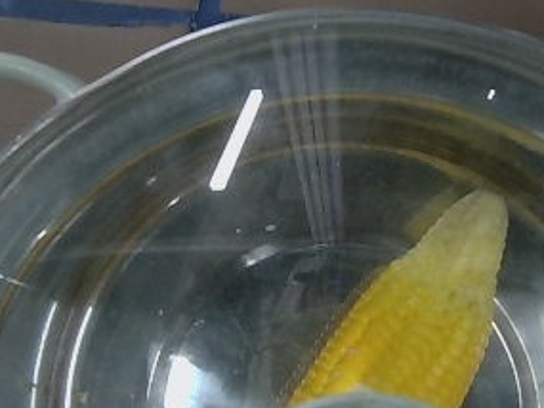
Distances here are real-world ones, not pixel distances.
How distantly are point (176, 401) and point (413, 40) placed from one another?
0.502 ft

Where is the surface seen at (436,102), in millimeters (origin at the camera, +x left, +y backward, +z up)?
(-43, -233, 27)

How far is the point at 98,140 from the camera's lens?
22.9cm

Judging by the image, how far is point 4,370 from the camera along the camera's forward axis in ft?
0.800

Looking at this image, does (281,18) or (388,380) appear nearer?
(281,18)

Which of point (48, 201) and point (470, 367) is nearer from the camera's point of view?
point (48, 201)

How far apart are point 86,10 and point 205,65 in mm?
143

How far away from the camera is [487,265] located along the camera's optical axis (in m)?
0.261

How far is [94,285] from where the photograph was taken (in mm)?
265

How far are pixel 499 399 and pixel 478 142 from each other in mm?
97

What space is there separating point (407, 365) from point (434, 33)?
9.3 centimetres

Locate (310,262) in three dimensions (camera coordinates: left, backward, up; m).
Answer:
(-0.013, -0.303, -0.020)

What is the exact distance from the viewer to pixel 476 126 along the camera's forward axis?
237 millimetres

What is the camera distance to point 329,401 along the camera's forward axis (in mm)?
181

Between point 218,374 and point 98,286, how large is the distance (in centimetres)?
6.2

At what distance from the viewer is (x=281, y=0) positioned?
345 mm

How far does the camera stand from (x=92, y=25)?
1.145 ft

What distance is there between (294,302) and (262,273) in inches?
0.63

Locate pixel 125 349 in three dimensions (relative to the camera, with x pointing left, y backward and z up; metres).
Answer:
(0.048, -0.288, -0.048)

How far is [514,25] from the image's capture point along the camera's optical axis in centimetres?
33.9
